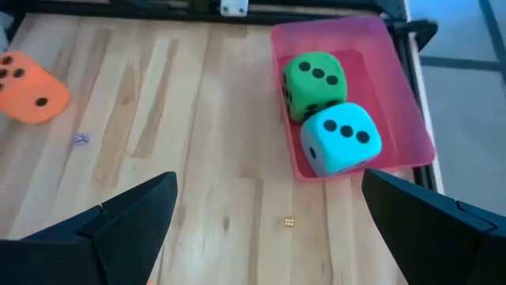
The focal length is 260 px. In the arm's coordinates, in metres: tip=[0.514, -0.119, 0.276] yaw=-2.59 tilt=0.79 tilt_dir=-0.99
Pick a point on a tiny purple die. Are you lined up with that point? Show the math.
Tiny purple die: at (81, 138)
Spot straight below the gripper: (265, 235)
Error right in the picture ≈ -0.287 m
Error up in the picture ≈ 0.144 m
Picture right, in the arm's axes = (cos(yaw), sin(yaw)) = (cos(-2.59), sin(-2.59)) = (-0.852, -0.524)
Picture up, in the arm's axes = (-sin(yaw), cos(yaw)) = (0.524, -0.852)
Move = error right × picture right + error up × picture up = -0.287 × (-0.852, -0.524) + 0.144 × (0.524, -0.852) = (0.320, 0.028) m
Target = tip + move = (0.514, -0.119) + (0.320, 0.028) = (0.834, -0.091) m
Length of the move = √(0.320² + 0.028²) = 0.321 m
Lined up (within 0.02 m)? 0.321 ≥ 0.02, so no
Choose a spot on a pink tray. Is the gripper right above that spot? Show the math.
Pink tray: at (353, 38)
Spot straight below the gripper: (265, 235)
Error right in the picture ≈ 0.165 m
Error up in the picture ≈ 0.328 m
Picture right, in the arm's axes = (cos(yaw), sin(yaw)) = (cos(-2.59), sin(-2.59)) = (-0.852, -0.524)
Picture up, in the arm's axes = (-sin(yaw), cos(yaw)) = (0.524, -0.852)
Move = error right × picture right + error up × picture up = 0.165 × (-0.852, -0.524) + 0.328 × (0.524, -0.852) = (0.031, -0.366) m
Target = tip + move = (0.514, -0.119) + (0.031, -0.366) = (0.545, -0.485) m
Length of the move = √(0.031² + (-0.366)²) = 0.367 m
Lined up (within 0.02 m)? 0.367 ≥ 0.02, so no
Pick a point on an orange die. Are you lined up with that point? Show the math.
Orange die: at (34, 94)
Spot straight below the gripper: (265, 235)
Error right in the picture ≈ -0.339 m
Error up in the picture ≈ 0.191 m
Picture right, in the arm's axes = (cos(yaw), sin(yaw)) = (cos(-2.59), sin(-2.59)) = (-0.852, -0.524)
Picture up, in the arm's axes = (-sin(yaw), cos(yaw)) = (0.524, -0.852)
Move = error right × picture right + error up × picture up = -0.339 × (-0.852, -0.524) + 0.191 × (0.524, -0.852) = (0.389, 0.015) m
Target = tip + move = (0.514, -0.119) + (0.389, 0.015) = (0.903, -0.104) m
Length of the move = √(0.389² + 0.015²) = 0.389 m
Lined up (within 0.02 m)? 0.389 ≥ 0.02, so no
